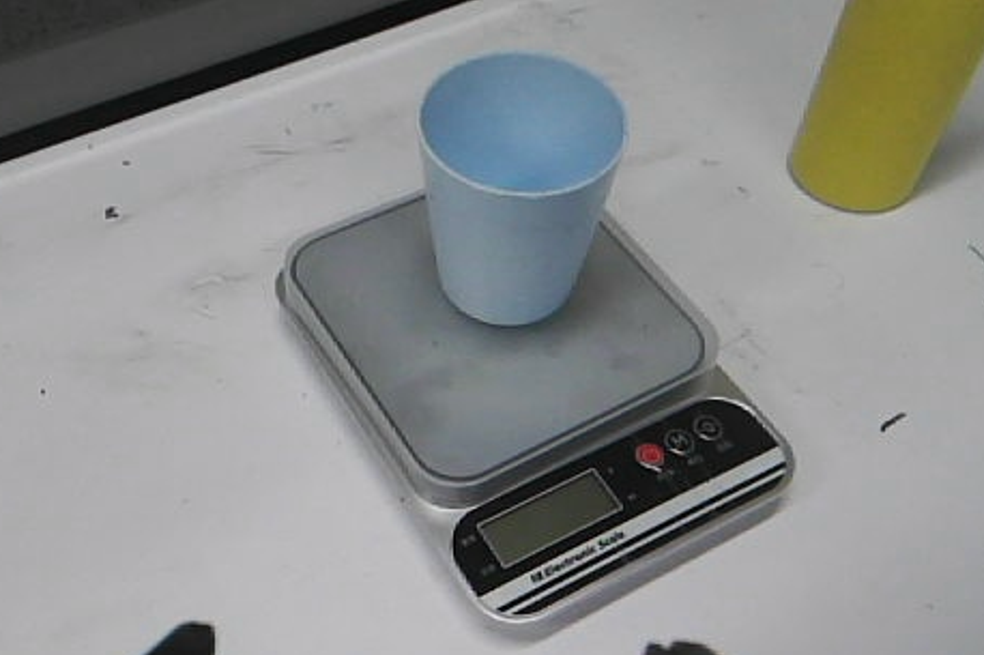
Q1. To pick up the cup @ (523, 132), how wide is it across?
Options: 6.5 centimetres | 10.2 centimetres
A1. 6.5 centimetres

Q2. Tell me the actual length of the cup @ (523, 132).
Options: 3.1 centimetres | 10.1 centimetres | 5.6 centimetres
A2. 10.1 centimetres

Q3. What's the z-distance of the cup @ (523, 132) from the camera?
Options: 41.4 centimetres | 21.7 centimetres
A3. 41.4 centimetres

